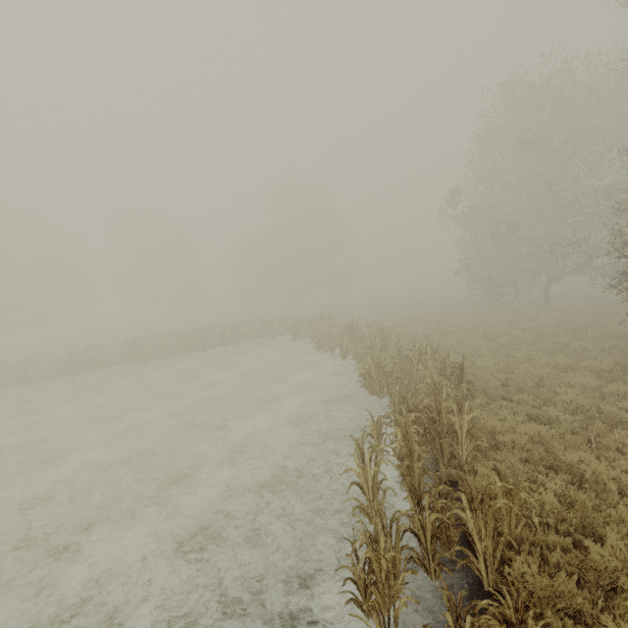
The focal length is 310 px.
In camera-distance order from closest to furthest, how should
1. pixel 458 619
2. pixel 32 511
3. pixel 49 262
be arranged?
pixel 458 619 → pixel 32 511 → pixel 49 262

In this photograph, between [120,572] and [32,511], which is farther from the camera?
[32,511]

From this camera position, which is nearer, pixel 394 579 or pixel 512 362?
pixel 394 579

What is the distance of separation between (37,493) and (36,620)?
190 inches

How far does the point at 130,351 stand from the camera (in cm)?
2155

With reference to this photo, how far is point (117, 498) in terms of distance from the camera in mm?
8391

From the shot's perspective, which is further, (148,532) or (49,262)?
(49,262)

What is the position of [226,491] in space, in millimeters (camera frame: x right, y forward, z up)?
(-2286, 8172, -4609)

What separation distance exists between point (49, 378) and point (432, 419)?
23935 millimetres

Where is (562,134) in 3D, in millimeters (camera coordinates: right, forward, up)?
(17639, 22266, 12698)

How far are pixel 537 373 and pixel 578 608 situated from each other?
8.49 metres

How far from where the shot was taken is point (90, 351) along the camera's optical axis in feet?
67.6

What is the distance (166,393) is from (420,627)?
1494cm

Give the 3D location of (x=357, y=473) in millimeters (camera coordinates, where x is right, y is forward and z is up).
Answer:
(833, 5988, -3041)

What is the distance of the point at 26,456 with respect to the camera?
11.1m

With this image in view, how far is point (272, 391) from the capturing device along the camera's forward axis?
15.1 metres

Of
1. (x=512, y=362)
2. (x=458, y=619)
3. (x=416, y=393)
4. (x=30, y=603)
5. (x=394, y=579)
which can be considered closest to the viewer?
(x=458, y=619)

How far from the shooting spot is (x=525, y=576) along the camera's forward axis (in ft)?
13.4

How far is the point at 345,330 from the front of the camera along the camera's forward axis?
67.1 ft
